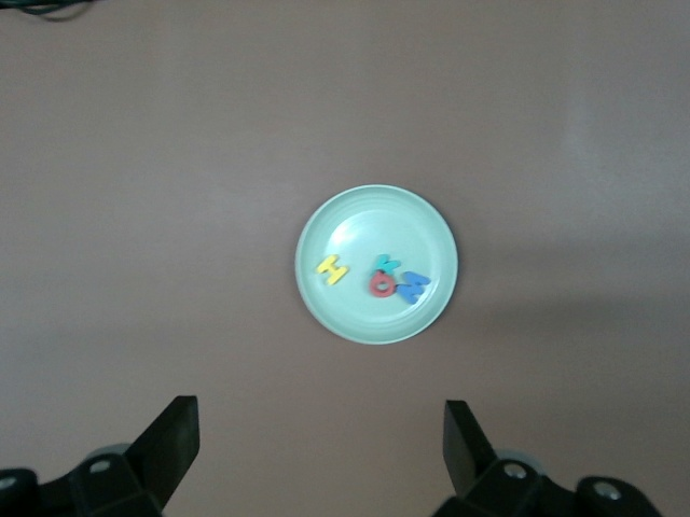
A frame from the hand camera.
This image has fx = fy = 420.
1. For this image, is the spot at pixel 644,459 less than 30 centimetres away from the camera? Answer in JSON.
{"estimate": false}
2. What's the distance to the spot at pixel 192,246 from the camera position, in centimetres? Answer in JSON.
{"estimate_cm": 56.7}
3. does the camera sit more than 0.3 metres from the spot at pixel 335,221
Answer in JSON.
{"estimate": true}
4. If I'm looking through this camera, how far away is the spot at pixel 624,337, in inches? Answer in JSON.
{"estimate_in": 20.7}
